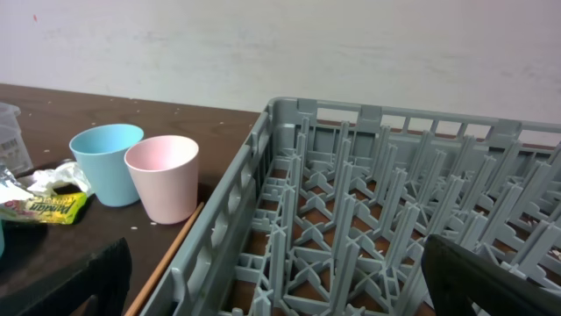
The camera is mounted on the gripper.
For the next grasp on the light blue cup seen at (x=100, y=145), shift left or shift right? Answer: Left
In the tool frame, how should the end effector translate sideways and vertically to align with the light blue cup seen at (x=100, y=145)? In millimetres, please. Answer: Left: 219 mm and down: 60 mm
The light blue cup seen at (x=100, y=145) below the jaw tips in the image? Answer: No
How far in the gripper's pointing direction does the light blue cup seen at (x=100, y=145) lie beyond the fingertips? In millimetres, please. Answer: 248 mm
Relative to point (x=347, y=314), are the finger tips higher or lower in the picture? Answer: Higher
